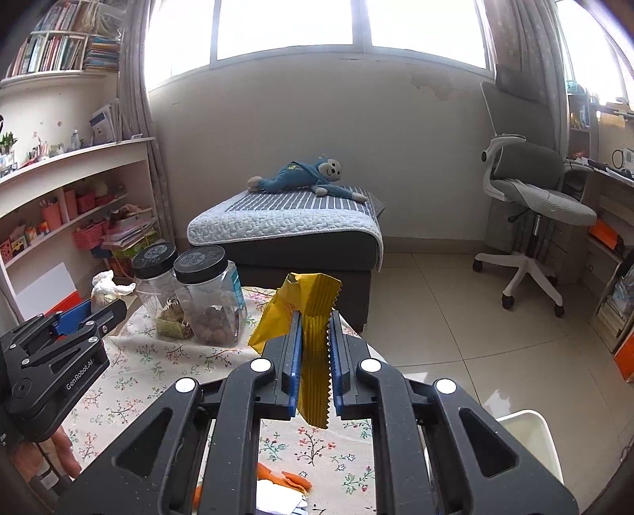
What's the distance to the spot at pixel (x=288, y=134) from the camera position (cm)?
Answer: 106.5 centimetres
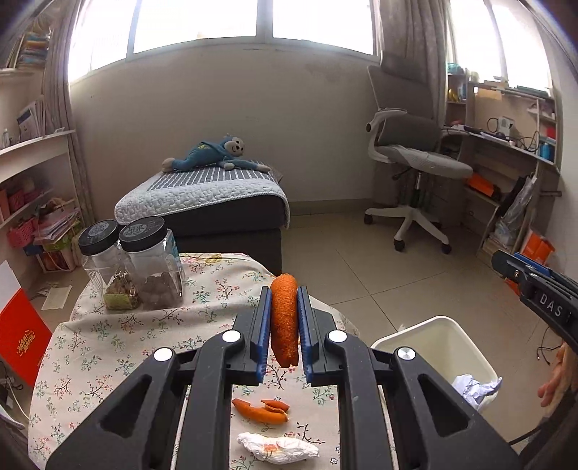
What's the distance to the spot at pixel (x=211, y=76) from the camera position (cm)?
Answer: 88.7 centimetres
